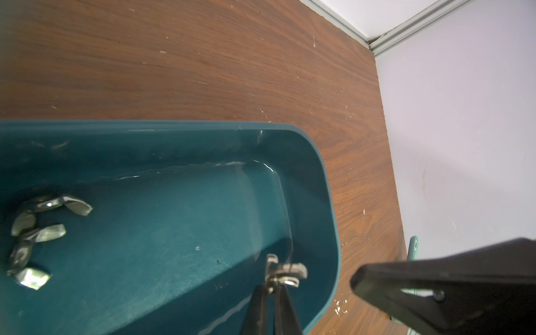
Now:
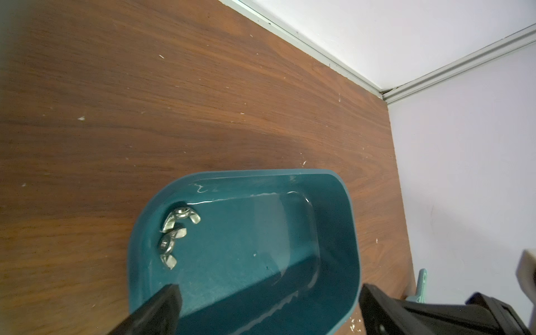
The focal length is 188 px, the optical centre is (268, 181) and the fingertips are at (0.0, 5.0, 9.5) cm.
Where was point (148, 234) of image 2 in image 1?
out of view
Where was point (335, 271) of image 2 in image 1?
[311, 254]
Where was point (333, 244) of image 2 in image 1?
[307, 222]
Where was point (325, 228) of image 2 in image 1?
[296, 204]
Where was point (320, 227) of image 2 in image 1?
[290, 202]
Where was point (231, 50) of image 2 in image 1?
out of view
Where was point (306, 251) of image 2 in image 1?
[274, 233]
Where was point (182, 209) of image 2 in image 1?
[49, 197]
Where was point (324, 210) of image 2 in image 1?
[294, 181]
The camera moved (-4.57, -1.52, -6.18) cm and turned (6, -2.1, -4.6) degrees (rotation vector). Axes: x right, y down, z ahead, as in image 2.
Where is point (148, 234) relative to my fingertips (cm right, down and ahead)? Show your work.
Same point in image 1: out of view, so can't triangulate
Depth by eye: about 15.7 cm
Right of the camera: about -10.0 cm
Down from the camera: about 4.1 cm
From the fingertips = (right, down, depth) - fingertips = (-10.0, 4.1, 15.7) - (0.0, 5.0, 9.5) = (-10.0, -0.9, 6.2) cm
Between the fingers? no
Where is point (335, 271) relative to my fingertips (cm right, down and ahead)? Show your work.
Same point in image 1: (311, 254)
Lens distortion: small
With the camera's turn undone = (311, 254) rotated by (-6, 2.1, 4.6) degrees = (313, 282)
Disparity in x = 313 - 335 = -22 px
Pixels from centre = 313 - 268 = 45 px
Depth = (focal length * move right - pixels from centre * move ahead) / disparity = (188 * (-4.57) - 45 * (-6.18)) / (-22) = (-859.16 - (-278.1)) / (-22) = -581.06 / (-22) = 26.4 cm
Right of the camera: about 9.4 cm
Down from the camera: about 11.8 cm
From the fingertips = (right, down, depth) - fingertips = (9.4, 11.8, 26.4) - (0.0, 5.0, 9.5) = (9.4, 6.8, 16.9) cm
Between the fingers? no
